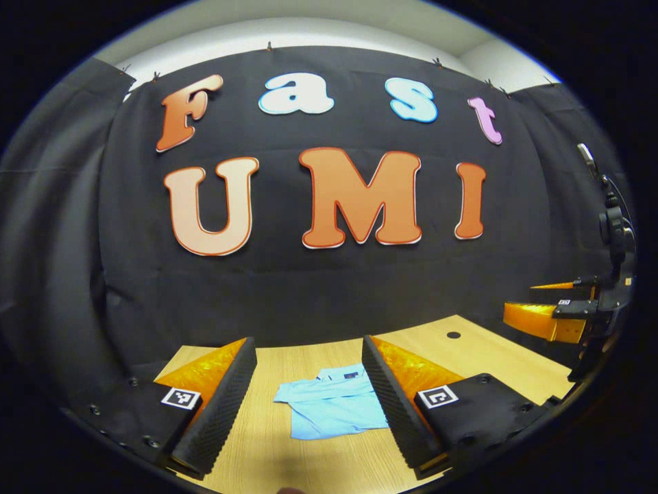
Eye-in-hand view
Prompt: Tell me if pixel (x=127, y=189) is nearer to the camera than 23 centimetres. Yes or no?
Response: no

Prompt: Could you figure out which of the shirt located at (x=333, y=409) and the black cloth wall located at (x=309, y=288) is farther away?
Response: the black cloth wall

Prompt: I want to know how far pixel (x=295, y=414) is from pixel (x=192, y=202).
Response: 70.0 centimetres

